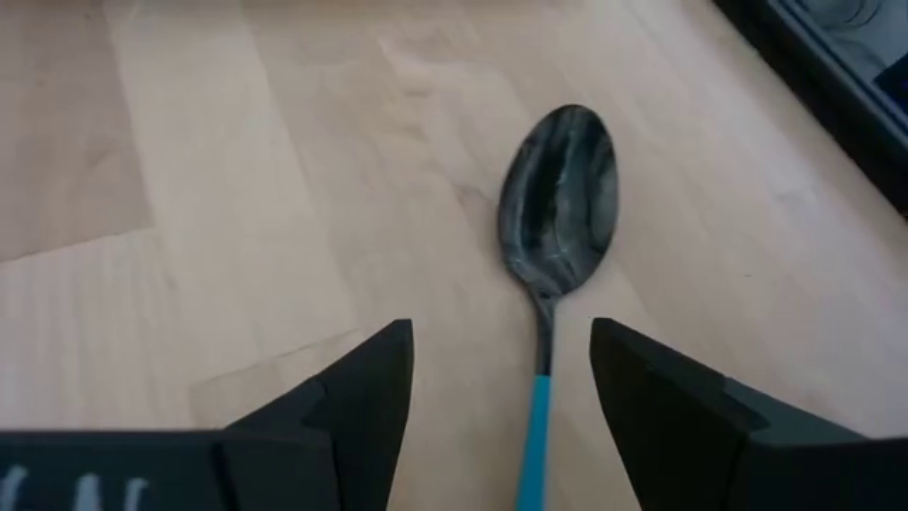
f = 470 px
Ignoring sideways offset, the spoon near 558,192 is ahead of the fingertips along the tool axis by 4 centimetres.
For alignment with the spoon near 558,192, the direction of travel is right.
